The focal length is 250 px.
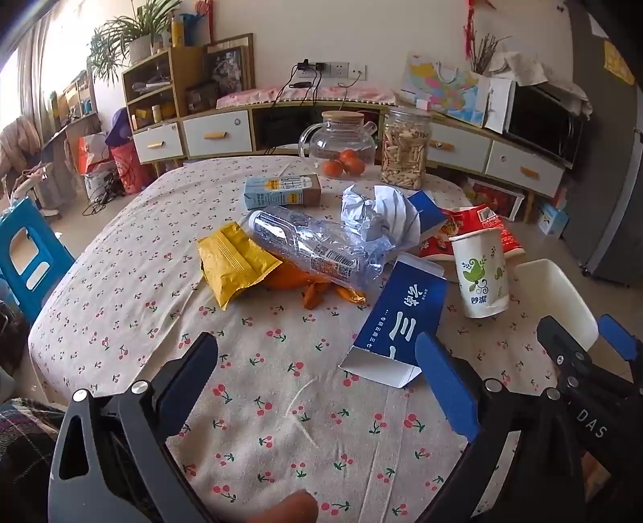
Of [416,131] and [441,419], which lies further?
[416,131]

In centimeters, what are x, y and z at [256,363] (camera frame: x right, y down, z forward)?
(-5.3, 8.5, 20.1)

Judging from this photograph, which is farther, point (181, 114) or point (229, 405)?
point (181, 114)

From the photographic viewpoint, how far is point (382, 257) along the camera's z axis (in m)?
0.234

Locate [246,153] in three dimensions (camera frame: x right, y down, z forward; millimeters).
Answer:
(-327, -518, 1030)

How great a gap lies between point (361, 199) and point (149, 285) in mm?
271

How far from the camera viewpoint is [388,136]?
39.9 cm

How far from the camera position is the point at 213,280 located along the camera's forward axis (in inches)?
9.95

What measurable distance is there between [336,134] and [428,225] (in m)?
0.281

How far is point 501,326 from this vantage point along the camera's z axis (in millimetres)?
217

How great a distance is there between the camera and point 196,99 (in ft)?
3.056

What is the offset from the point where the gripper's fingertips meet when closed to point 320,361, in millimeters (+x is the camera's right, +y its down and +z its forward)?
(3, 48, 72)

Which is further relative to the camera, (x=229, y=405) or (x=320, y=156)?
(x=320, y=156)

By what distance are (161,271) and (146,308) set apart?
6.2 cm

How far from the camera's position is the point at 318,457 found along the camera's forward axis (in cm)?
14.1

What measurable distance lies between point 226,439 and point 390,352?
14.4cm

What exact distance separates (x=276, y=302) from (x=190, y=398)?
7.06 inches

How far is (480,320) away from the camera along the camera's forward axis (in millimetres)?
226

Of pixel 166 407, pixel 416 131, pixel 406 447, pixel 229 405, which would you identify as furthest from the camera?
pixel 416 131

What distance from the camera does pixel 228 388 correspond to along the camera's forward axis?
0.181 meters

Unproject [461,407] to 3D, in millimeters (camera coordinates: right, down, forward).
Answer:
(48, 47, 62)

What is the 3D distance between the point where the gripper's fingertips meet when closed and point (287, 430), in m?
0.096

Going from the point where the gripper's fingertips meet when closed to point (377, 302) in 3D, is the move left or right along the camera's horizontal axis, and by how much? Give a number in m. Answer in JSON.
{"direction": "right", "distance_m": 0.051}

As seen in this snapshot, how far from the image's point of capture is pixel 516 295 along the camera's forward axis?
10.01 inches

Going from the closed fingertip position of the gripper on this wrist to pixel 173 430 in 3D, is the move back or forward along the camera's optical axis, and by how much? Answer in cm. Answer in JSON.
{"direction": "back", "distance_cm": 7.1}

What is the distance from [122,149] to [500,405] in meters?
1.817

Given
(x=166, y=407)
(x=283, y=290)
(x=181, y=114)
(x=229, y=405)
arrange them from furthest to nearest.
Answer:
1. (x=181, y=114)
2. (x=283, y=290)
3. (x=229, y=405)
4. (x=166, y=407)
